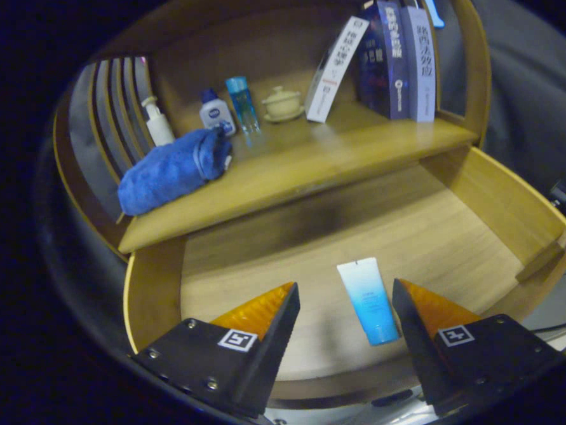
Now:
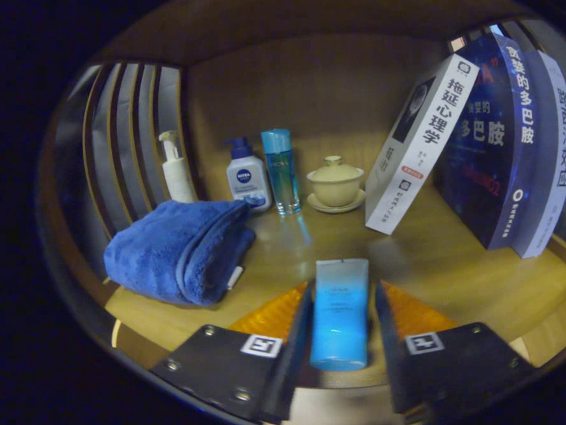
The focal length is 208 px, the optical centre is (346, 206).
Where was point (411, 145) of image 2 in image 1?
[326, 68]
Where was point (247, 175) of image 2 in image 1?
[216, 112]
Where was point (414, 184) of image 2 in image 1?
[332, 88]
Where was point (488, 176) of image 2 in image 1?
[380, 78]
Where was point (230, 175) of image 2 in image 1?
[203, 115]
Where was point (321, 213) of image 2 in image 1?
[275, 124]
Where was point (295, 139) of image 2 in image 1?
[249, 83]
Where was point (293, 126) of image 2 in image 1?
[246, 75]
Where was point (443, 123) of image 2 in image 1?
[344, 54]
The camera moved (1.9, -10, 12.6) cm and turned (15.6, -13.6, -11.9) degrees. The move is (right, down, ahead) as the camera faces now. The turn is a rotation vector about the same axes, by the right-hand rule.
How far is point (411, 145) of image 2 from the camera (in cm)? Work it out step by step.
In image 1: (326, 68)
Lens distortion: too large to triangulate
Depth ≈ 18.4 cm
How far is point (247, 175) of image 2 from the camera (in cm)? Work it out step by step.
In image 1: (216, 112)
Lens distortion: too large to triangulate
Depth ≈ 28.1 cm
